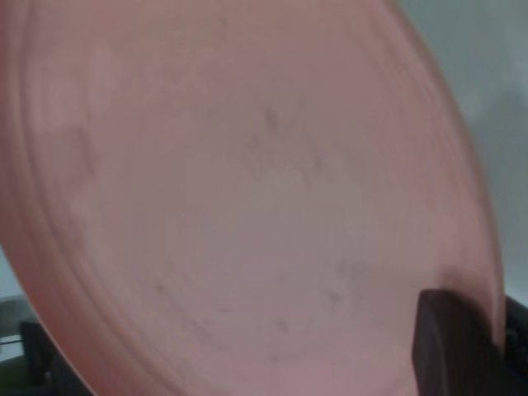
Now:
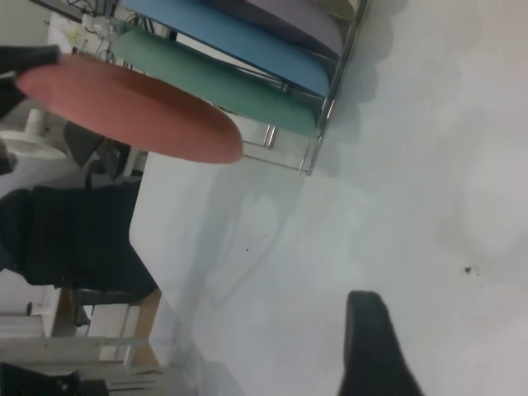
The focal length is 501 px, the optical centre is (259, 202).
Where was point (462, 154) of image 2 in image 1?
out of view
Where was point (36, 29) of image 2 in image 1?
out of view
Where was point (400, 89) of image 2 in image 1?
out of view
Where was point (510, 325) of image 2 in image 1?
out of view
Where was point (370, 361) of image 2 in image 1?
on the gripper
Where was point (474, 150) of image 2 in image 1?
out of view
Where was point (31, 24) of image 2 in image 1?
out of view
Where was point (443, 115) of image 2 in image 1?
out of view
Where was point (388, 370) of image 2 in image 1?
on the gripper
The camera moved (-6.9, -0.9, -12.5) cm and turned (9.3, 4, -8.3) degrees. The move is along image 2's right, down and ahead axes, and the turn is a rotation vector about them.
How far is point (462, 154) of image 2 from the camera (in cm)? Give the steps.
Same point in image 1: out of view, so can't triangulate
Depth by eye ≈ 35.8 cm
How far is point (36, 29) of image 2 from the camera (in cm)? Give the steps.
Same point in image 1: out of view, so can't triangulate
Depth by eye ≈ 284.3 cm
